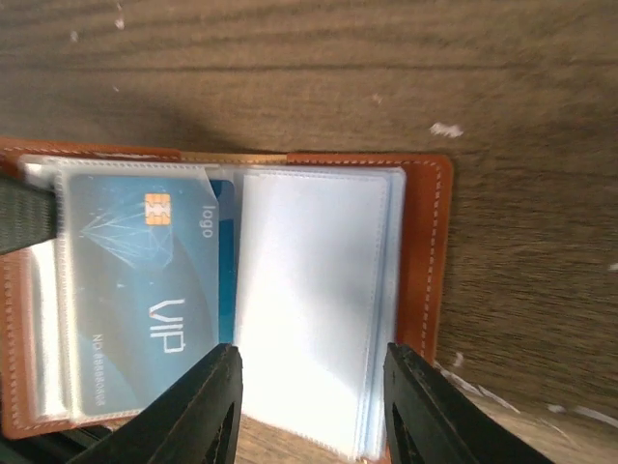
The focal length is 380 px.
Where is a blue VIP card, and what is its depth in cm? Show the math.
Position in the image: (140, 253)
Edges: (66, 295), (218, 295)
Span in pixels = 218 - 66 = 152 px
Physical span ≈ 5.0 cm
Depth = focal length · physical span / span in pixels = 380 · 5.0 / 152 = 12.5 cm
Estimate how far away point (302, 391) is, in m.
0.129
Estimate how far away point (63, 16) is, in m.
0.193
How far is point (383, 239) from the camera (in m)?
0.116
